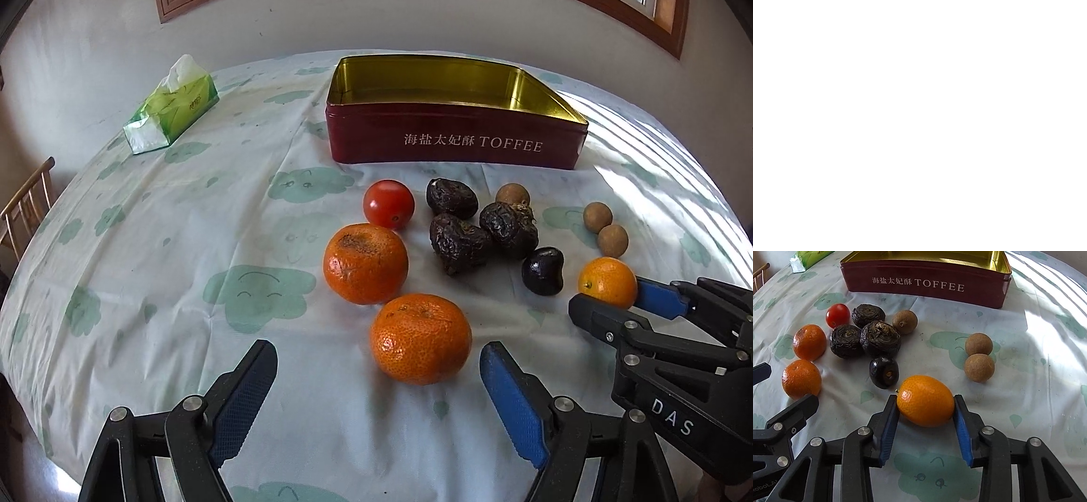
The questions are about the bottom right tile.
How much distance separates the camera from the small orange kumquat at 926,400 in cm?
~9.8 centimetres

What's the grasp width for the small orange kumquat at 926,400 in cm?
~4.0 centimetres

